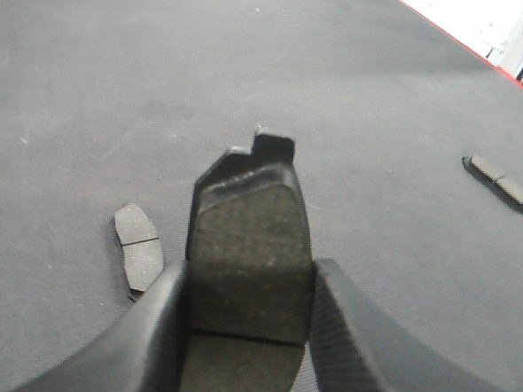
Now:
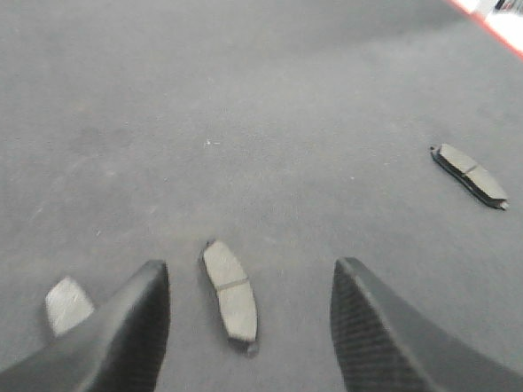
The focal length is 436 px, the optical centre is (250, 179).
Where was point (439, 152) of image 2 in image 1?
[470, 162]
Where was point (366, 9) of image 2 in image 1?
[401, 51]
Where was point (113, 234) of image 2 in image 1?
[173, 180]
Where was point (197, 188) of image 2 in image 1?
hidden
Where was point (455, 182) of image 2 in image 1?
[485, 187]
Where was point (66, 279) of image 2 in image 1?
[132, 205]
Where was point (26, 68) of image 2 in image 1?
[103, 52]
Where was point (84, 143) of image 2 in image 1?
[151, 111]
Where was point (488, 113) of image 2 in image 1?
[514, 141]
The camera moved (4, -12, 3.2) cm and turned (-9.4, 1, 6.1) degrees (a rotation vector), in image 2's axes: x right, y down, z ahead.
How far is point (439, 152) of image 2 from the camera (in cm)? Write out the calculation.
Match in image 1: (470, 162)
Lens distortion: small
With the camera's turn undone = (470, 162) rotated by (9.4, -1, -6.1) degrees = (459, 66)
Parallax in y = 66 - 152 = -86 px
Pixels from centre = 66 - 179 = -113 px
Depth = (focal length * move down - pixels from centre * move ahead) / parallax = (436 * (-12) - (-113) * 3.2) / (-86) = (-5232 - (-361.6)) / (-86) = -4870.4 / (-86) = 56.6 cm
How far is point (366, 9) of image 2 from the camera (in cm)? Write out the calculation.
Match in image 1: (401, 51)
Lens distortion: small
With the camera's turn undone = (401, 51) rotated by (9.4, -1, -6.1) degrees = (383, -47)
Parallax in y = -47 - 9 = -56 px
Pixels from centre = -47 - 179 = -226 px
Depth = (focal length * move down - pixels from centre * move ahead) / parallax = (436 * (-12) - (-226) * 3.2) / (-56) = (-5232 - (-723.2)) / (-56) = -4508.8 / (-56) = 80.5 cm
